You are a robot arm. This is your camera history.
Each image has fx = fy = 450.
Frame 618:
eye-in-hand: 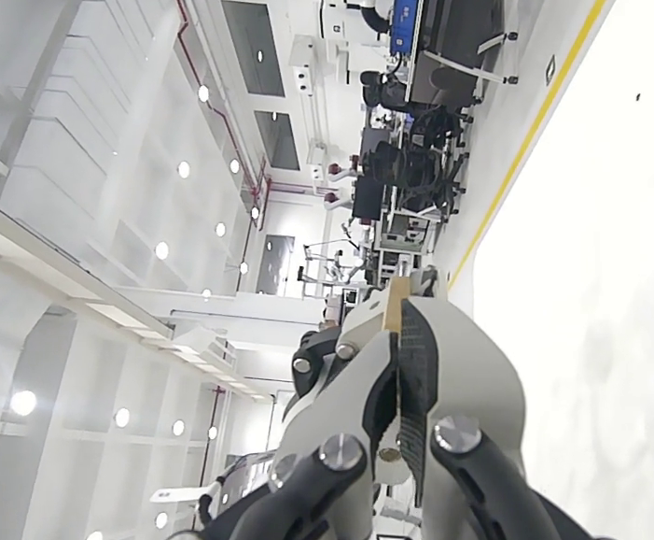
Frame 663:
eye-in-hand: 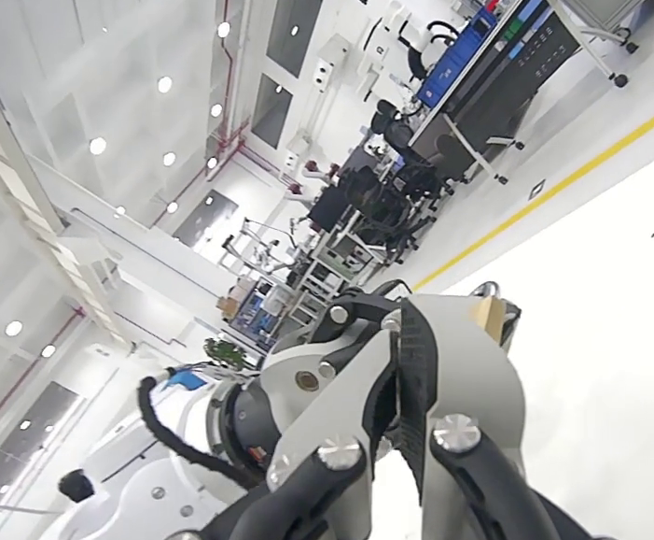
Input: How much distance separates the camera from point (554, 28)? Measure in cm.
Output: 249 cm.
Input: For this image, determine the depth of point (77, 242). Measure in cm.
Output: 494 cm.
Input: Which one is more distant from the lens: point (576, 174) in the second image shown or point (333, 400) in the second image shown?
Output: Point (576, 174) in the second image shown.
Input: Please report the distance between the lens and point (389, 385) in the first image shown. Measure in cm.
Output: 11 cm.
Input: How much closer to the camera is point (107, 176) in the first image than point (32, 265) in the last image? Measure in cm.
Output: 89 cm.
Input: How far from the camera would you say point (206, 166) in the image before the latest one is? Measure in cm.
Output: 655 cm.
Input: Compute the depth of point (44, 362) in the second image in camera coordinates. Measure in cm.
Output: 622 cm.
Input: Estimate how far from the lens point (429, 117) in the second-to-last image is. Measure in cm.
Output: 470 cm.
